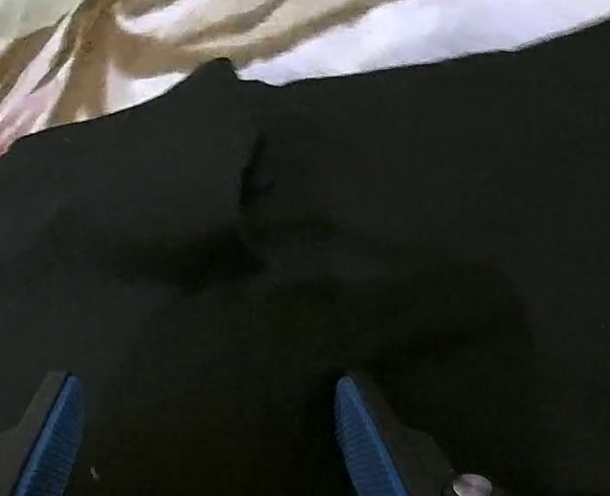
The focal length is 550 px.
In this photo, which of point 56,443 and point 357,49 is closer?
point 56,443

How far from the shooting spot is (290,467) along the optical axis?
0.389ft

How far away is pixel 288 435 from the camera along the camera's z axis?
0.402ft

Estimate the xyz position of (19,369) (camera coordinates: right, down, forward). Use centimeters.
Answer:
(-9.0, 4.0, 15.3)

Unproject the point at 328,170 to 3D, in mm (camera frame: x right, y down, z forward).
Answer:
(7, -21, 151)

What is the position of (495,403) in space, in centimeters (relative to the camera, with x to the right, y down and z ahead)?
(4.2, 3.3, 11.0)

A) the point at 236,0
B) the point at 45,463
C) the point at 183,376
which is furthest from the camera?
the point at 236,0

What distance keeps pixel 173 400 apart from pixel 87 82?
226 mm

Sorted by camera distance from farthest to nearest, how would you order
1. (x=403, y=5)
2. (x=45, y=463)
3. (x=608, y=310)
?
(x=403, y=5) → (x=608, y=310) → (x=45, y=463)

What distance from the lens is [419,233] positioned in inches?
5.22

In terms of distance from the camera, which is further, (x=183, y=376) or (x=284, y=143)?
(x=284, y=143)

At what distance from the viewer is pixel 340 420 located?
4.62 inches

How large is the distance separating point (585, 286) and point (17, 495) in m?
0.119

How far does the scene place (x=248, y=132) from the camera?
0.536 ft

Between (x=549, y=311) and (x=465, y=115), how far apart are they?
0.058 meters

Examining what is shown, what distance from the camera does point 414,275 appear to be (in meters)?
0.128

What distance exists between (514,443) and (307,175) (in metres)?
0.089

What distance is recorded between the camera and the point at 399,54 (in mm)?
176

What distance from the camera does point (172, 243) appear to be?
6.06 inches

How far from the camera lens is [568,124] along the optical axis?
0.125m

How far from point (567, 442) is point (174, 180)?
13.0 centimetres

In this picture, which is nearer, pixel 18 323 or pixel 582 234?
pixel 582 234

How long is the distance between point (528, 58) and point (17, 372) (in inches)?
7.19
